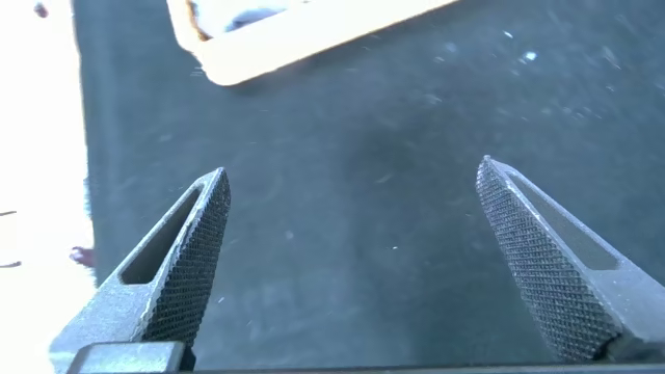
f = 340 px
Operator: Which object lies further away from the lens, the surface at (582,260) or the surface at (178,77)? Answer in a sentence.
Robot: The surface at (178,77) lies farther out.
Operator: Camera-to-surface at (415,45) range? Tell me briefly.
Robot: About 14.8 inches from the camera.
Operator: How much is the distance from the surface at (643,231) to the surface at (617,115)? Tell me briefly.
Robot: ~4.4 inches
